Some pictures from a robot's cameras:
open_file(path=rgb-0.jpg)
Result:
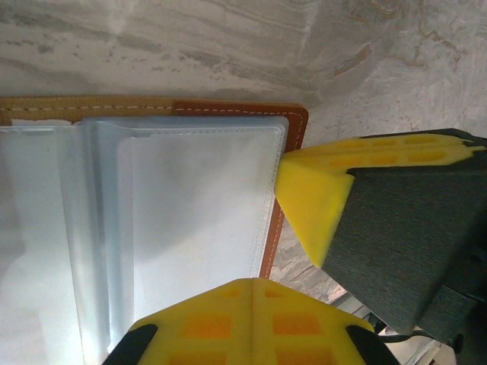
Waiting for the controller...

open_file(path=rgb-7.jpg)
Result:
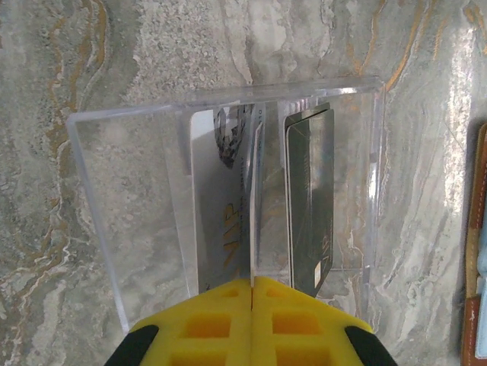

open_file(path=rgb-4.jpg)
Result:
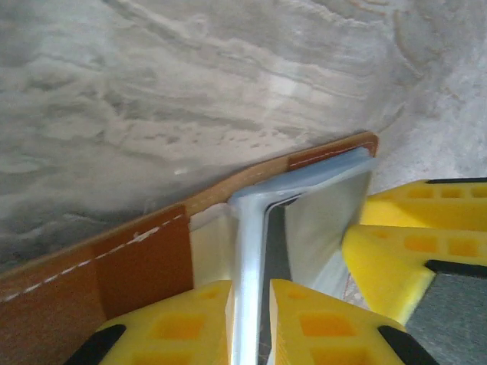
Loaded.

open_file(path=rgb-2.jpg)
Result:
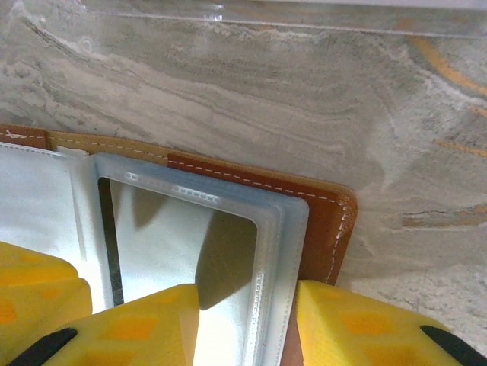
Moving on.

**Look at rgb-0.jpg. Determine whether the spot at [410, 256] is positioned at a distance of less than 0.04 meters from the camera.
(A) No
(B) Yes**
(A)

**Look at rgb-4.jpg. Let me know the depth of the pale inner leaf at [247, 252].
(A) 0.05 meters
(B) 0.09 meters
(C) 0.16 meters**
(B)

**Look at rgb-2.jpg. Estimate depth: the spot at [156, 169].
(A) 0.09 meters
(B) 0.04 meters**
(A)

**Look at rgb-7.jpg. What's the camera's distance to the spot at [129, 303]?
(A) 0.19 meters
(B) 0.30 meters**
(A)

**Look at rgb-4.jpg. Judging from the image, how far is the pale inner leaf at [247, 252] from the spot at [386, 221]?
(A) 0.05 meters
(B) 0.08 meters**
(B)

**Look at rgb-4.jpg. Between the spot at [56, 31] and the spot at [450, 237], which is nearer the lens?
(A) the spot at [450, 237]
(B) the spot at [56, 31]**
(B)

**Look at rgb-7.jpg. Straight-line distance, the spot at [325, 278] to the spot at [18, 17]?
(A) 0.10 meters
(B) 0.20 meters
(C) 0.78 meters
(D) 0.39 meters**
(B)

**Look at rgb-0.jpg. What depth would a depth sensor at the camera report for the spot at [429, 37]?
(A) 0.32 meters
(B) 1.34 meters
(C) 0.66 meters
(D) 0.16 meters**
(D)

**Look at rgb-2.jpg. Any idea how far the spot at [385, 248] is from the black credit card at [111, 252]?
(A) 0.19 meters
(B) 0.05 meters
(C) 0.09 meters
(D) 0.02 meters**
(C)

